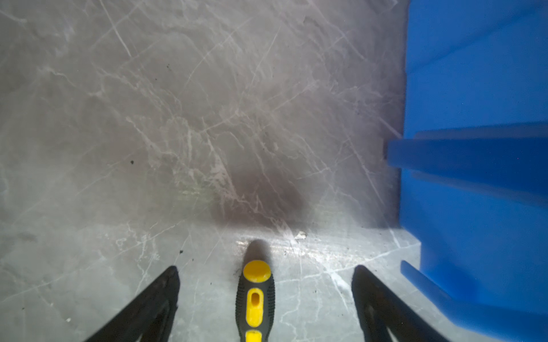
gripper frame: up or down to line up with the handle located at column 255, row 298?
down

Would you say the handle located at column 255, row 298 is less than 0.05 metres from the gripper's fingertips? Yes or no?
yes

